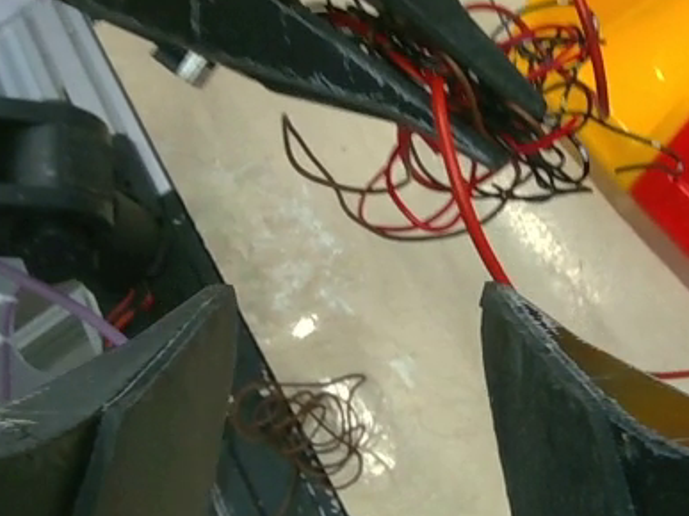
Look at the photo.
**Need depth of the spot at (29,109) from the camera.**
approx. 14.7 inches

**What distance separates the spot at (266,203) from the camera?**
approx. 18.8 inches

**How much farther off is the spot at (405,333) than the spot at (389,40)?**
approx. 9.6 inches

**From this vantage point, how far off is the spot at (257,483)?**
approx. 16.3 inches

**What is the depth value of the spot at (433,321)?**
approx. 16.4 inches

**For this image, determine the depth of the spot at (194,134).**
approx. 20.4 inches

